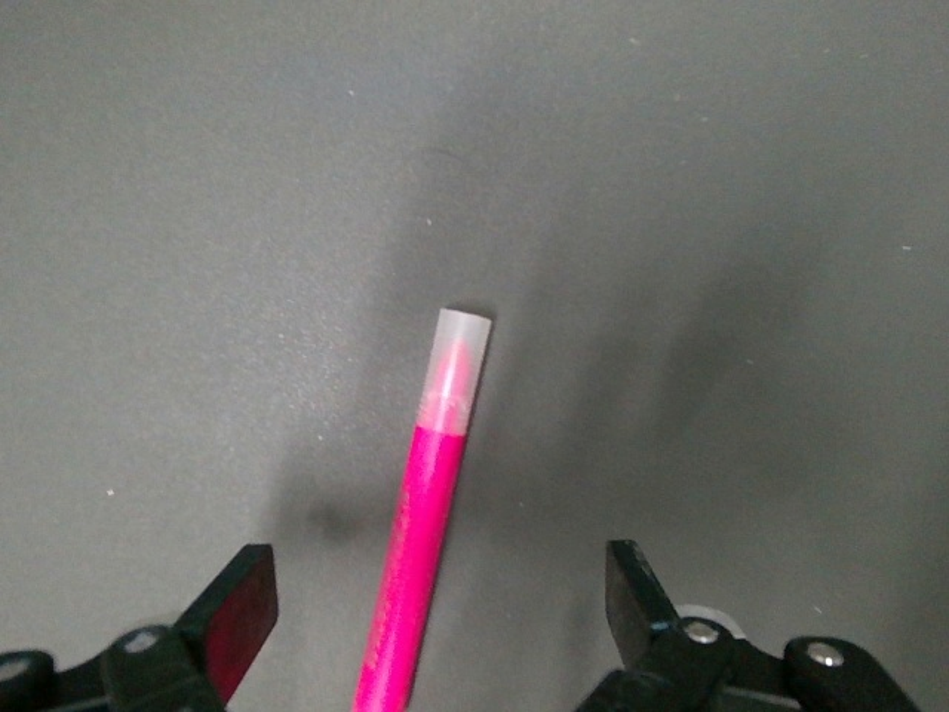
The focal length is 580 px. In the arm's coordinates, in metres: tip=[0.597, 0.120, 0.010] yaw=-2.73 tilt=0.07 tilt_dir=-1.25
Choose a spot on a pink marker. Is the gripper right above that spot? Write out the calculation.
Pink marker: pixel (423, 527)
Where the gripper would land: (445, 564)
Error right in the picture ≈ -0.006 m
Error up in the picture ≈ 0.014 m
Picture right, in the arm's axes = (cos(yaw), sin(yaw)) = (cos(-2.73), sin(-2.73)) = (-0.916, -0.400)
Picture up, in the arm's axes = (-sin(yaw), cos(yaw)) = (0.400, -0.916)
Move = error right * picture right + error up * picture up = -0.006 * (-0.916, -0.400) + 0.014 * (0.400, -0.916) = (0.011, -0.010) m
New position = tip + move = (0.597, 0.120) + (0.011, -0.010) = (0.608, 0.110) m
Length of the move = sqrt(0.011^2 + (-0.010)^2) = 0.015 m
Lined up (within 0.02 m)? 0.015 < 0.02, so yes
